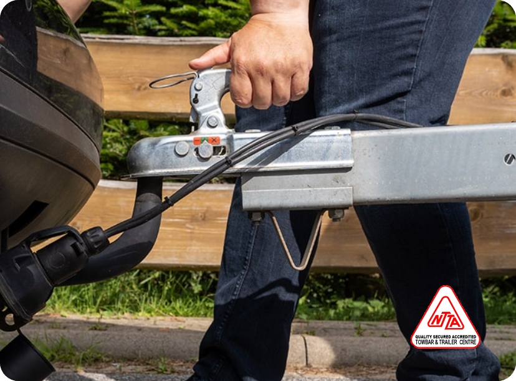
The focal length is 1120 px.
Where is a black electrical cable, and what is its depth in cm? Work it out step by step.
Location: (250, 152)
Endpoints: (105, 232), (419, 125)
Apparent size = √((419 − 105)² + (232 − 125)²) = 332 px
True size ≈ 45.0 cm
Distance from the camera = focal length × true size / apparent size = 1120 × 45.0 / 332 = 151.8 cm
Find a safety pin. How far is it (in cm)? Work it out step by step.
Location: (172, 76)
Endpoints: (149, 85), (197, 74)
Apparent size = √((197 − 149)² + (85 − 74)²) = 49 px
True size ≈ 7.3 cm
Distance from the camera = focal length × true size / apparent size = 1120 × 7.3 / 49 = 166.9 cm
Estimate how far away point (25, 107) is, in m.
1.518
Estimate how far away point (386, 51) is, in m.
1.659
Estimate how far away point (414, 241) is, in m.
1.716
